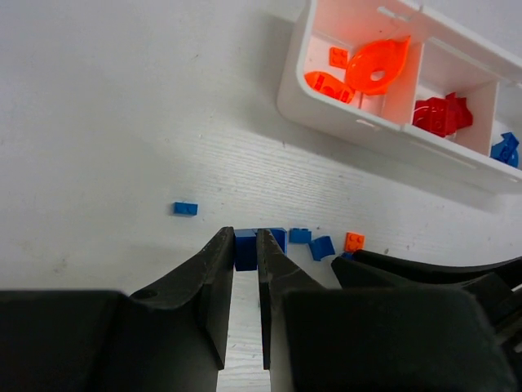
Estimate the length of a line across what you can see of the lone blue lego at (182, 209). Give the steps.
Physical size: about 1.7 cm
Endpoints: (172, 209), (197, 209)
Size in pixels = 197 - 172 = 25 px
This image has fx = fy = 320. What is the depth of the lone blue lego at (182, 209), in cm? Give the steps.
Depth = focal length * physical size / size in pixels = 320 * 1.7 / 25 = 21.8 cm
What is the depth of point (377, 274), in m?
0.210
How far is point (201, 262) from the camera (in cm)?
10.0
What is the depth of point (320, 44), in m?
0.270
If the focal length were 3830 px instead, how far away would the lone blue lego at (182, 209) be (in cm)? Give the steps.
Depth = focal length * physical size / size in pixels = 3830 * 1.7 / 25 = 260.4 cm
